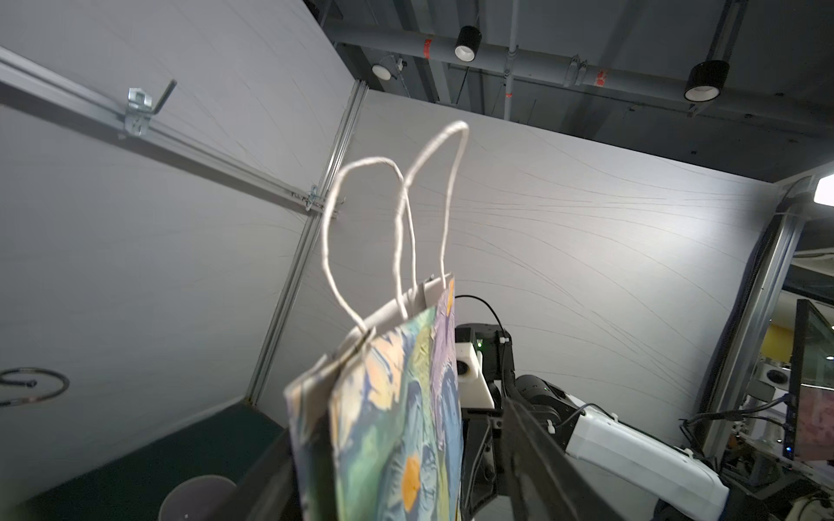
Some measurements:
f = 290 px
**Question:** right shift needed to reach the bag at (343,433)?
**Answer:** No

